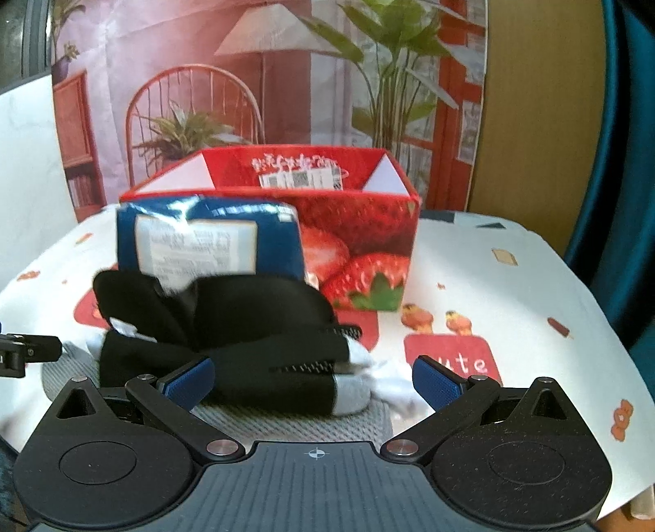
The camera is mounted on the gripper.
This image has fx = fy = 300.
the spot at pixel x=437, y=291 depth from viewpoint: 35 cm
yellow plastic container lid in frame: no
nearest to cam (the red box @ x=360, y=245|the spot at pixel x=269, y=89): the red box @ x=360, y=245
